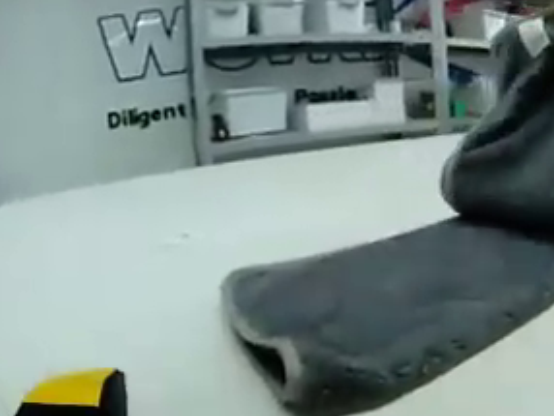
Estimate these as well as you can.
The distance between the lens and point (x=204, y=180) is 87.3 cm.
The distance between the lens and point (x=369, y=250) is 35.7 cm.
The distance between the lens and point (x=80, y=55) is 234.7 cm.
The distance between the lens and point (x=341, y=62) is 286.5 cm.
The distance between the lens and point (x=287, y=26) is 224.0 cm.
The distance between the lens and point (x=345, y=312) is 25.6 cm.
